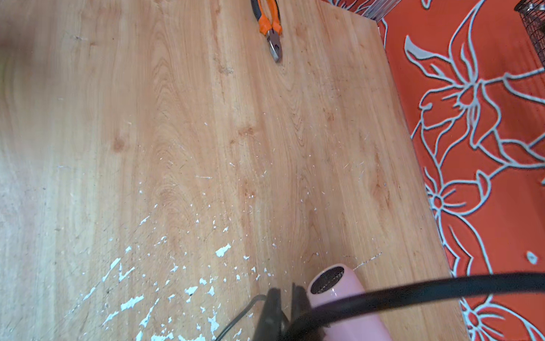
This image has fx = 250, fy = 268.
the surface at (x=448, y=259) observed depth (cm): 54.8
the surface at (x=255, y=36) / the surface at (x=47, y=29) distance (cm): 29.6
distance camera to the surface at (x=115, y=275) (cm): 28.8
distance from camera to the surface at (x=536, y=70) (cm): 41.6
